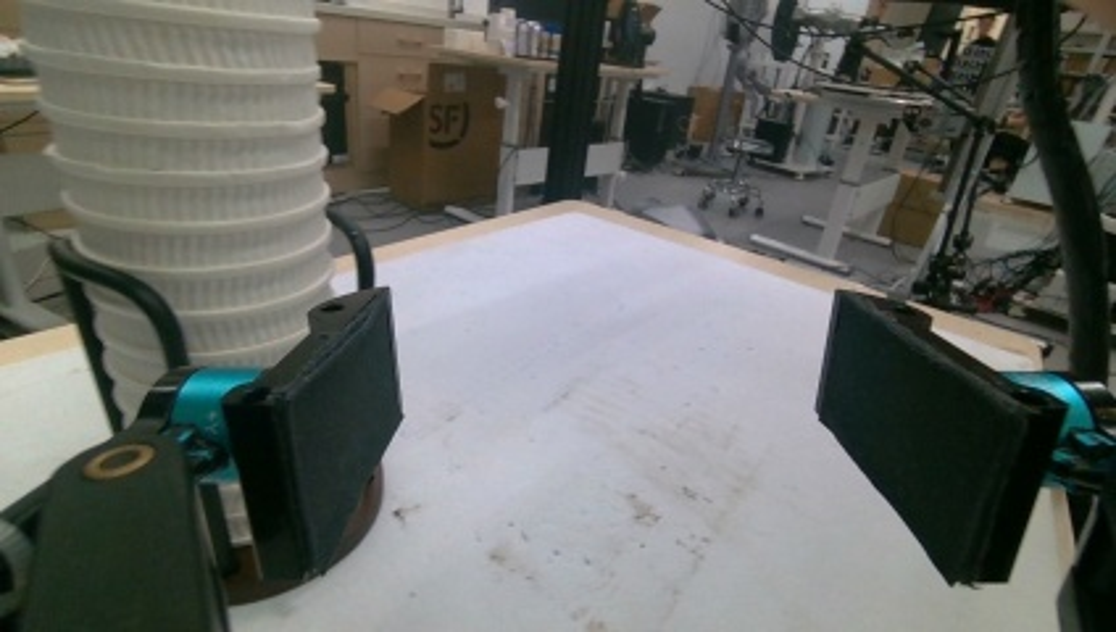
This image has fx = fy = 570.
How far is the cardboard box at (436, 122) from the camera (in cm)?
242.2
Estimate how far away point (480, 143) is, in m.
2.668
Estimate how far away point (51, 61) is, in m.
0.146
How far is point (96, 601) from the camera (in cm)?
4.4
